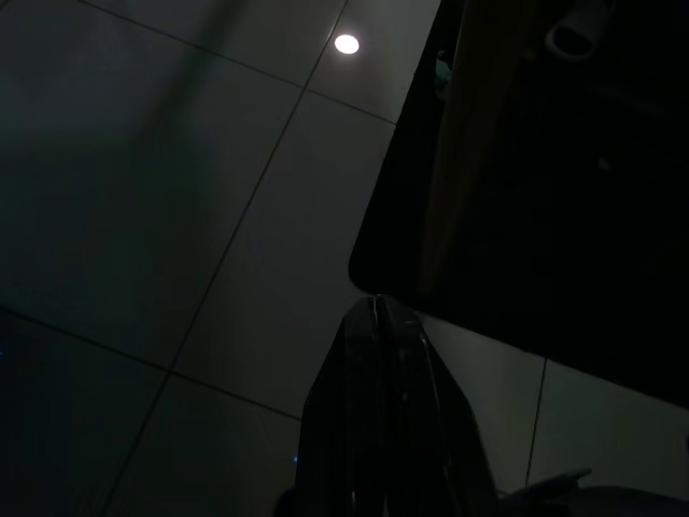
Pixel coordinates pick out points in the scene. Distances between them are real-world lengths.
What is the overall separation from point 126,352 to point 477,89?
2.060ft

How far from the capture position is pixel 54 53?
84.1 cm

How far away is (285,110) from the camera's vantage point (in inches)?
34.25

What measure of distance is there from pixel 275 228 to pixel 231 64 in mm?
380

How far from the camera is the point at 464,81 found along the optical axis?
1.146 ft

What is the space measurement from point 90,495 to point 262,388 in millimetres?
277

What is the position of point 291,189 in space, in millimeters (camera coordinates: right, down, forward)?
(-97, -138, 816)

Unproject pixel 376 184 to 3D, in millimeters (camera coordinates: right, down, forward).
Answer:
(67, -151, 845)

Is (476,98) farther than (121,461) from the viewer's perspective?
No

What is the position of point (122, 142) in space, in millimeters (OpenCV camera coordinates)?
(-419, -227, 809)

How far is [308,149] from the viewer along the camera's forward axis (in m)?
0.85

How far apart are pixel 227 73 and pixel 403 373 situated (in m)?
0.93

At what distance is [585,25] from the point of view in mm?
1002

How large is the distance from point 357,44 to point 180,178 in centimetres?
49.7

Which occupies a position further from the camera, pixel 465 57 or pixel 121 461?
pixel 121 461

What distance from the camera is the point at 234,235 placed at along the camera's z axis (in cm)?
77.1

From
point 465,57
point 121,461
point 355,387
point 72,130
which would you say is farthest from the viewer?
point 72,130

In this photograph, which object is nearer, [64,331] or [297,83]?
[64,331]

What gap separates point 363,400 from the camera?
0.230ft

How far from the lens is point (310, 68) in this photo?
0.91 m

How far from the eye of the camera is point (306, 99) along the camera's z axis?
88.5 cm

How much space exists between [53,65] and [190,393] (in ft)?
2.30

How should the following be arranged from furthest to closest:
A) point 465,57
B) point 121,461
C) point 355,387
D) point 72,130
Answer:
point 72,130
point 121,461
point 465,57
point 355,387
